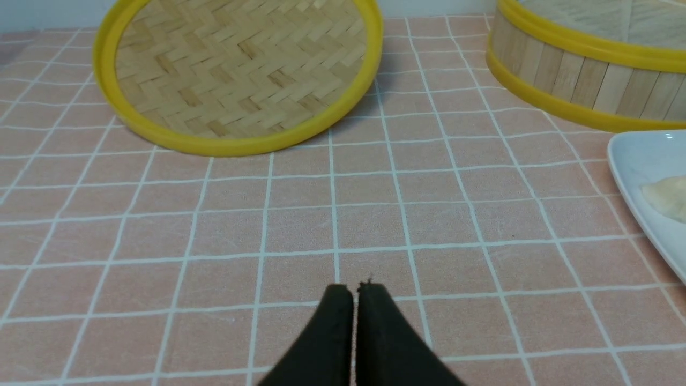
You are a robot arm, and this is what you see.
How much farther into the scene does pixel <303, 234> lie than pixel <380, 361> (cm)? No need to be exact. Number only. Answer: 24
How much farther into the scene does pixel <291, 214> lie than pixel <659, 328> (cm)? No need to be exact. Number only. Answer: 7
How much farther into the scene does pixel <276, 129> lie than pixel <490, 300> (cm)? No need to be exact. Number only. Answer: 12
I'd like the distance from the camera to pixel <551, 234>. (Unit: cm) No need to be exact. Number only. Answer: 32
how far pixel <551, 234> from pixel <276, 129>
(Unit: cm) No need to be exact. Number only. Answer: 22
